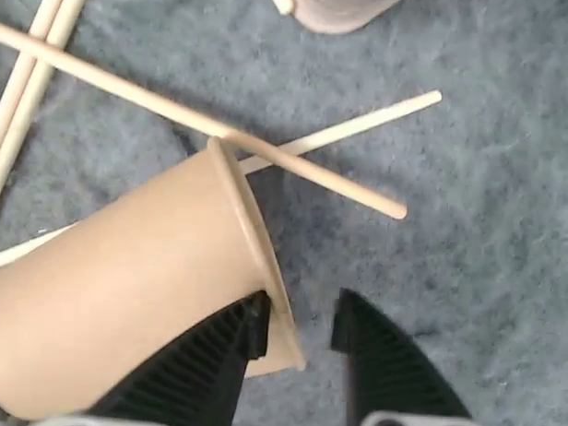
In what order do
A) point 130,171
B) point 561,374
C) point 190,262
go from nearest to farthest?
point 190,262 → point 130,171 → point 561,374

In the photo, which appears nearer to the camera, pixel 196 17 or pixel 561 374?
pixel 196 17

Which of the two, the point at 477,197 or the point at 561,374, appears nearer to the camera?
the point at 477,197

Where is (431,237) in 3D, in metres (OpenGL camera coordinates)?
(0.061, -0.010, -0.176)

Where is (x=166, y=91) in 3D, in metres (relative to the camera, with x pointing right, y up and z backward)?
(-0.041, 0.042, -0.145)

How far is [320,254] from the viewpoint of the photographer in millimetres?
176

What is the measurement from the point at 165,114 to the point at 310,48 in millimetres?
54

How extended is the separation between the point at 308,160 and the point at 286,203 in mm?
19

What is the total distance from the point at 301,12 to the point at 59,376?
0.476ft

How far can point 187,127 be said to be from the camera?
0.150 metres

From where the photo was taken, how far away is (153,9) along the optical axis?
0.134 meters

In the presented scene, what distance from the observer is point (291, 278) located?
0.181m

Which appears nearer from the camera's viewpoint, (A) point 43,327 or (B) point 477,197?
(A) point 43,327

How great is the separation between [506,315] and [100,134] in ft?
0.620

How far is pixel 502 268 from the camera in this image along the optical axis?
184mm

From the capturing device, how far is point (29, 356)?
0.460 ft

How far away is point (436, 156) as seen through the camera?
0.160 metres

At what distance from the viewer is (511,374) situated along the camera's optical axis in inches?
8.31

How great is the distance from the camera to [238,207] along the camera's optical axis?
0.125 metres

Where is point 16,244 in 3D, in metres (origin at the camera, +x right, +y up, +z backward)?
(-0.107, -0.013, -0.166)

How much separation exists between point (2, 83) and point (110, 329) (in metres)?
0.091

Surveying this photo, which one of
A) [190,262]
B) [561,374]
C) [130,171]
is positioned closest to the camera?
[190,262]

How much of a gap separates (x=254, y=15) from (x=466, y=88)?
7.8 cm
